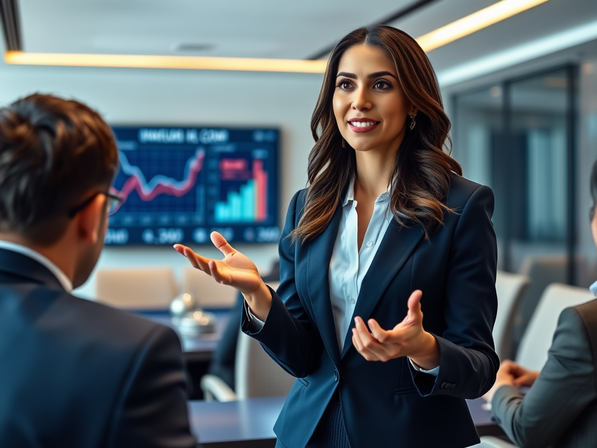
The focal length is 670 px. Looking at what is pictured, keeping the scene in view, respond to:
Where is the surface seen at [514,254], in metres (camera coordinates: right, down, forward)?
(1.88, 0.27, 5.80)

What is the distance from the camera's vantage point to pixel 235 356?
130 inches

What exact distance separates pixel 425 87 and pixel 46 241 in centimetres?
94

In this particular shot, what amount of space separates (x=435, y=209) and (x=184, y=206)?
5.09m

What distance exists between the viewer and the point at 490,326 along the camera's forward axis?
1375mm

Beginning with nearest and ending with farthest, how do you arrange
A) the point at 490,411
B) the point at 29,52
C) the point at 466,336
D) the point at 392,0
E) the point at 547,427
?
the point at 466,336
the point at 547,427
the point at 490,411
the point at 392,0
the point at 29,52

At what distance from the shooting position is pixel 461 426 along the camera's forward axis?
4.55 feet

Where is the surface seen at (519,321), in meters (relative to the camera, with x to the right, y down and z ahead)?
(1.86, 0.82, 5.60)

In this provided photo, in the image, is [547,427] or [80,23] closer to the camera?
[547,427]

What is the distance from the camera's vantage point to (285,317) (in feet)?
4.79

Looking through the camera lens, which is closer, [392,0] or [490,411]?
[490,411]

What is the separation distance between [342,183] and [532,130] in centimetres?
423

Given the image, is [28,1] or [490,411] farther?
[28,1]

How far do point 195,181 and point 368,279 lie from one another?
5.07 meters

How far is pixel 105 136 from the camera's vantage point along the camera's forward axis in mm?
948

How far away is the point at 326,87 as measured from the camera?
163 cm

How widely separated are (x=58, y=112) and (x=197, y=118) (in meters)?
5.60

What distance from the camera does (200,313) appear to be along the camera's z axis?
3.91 meters

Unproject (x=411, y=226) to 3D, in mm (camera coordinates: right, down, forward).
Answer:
(243, 6, 1431)

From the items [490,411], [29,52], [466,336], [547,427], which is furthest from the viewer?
[29,52]

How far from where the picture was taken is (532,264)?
5.33 metres

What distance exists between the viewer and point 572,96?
16.2 ft

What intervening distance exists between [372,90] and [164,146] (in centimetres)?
497
